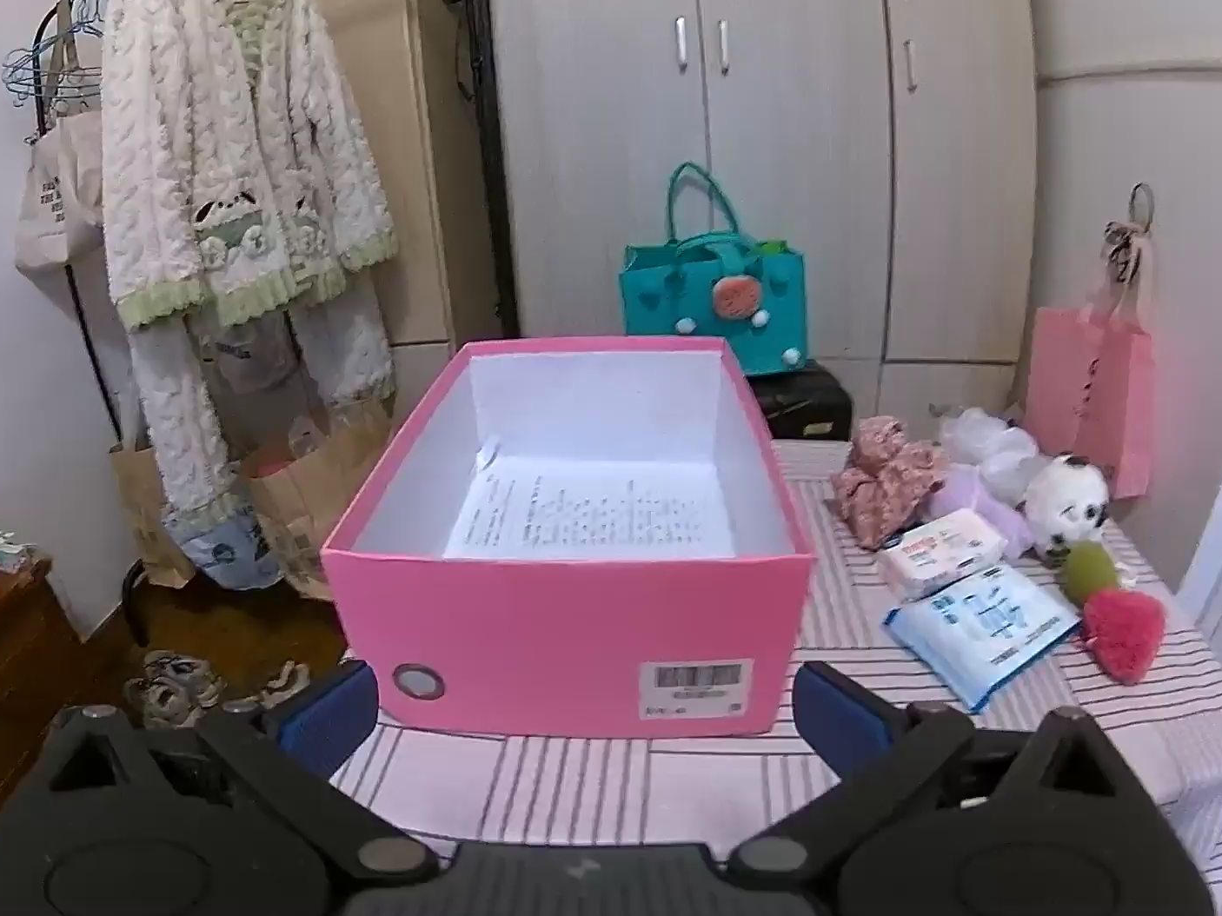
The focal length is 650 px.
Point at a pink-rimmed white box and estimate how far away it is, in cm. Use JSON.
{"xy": [638, 510], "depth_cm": 48.1}
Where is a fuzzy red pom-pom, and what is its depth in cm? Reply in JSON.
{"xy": [1125, 624], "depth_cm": 28.7}
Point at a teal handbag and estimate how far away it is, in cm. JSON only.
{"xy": [734, 287], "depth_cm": 92.1}
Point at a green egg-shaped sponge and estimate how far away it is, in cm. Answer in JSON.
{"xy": [1086, 569], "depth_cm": 34.1}
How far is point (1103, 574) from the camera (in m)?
0.330
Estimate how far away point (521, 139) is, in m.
0.990
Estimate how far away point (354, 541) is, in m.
0.297
